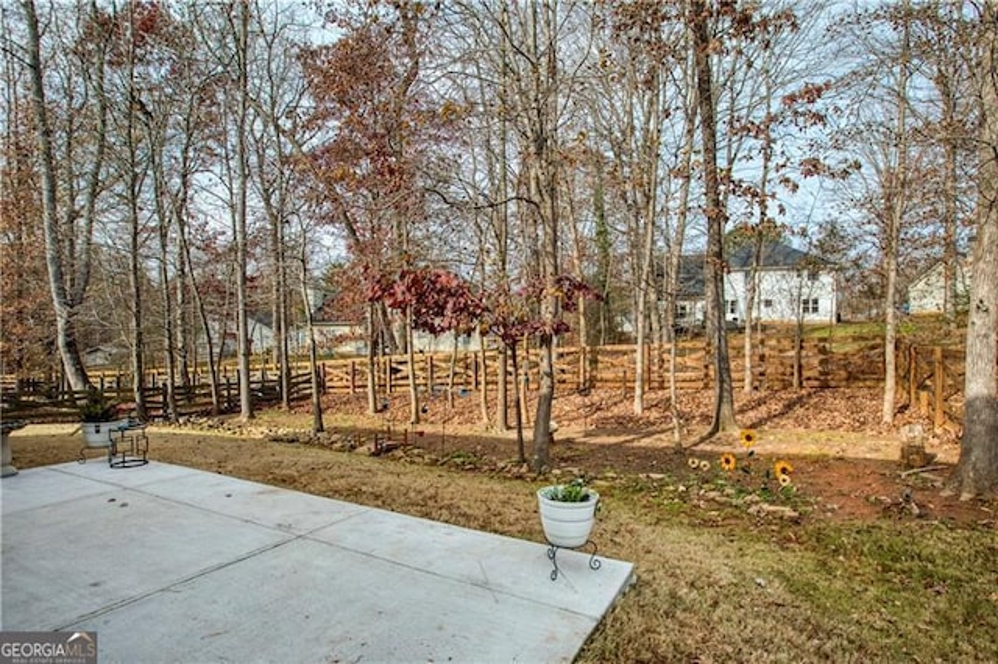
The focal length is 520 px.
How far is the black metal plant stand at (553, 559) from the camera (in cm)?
330.7
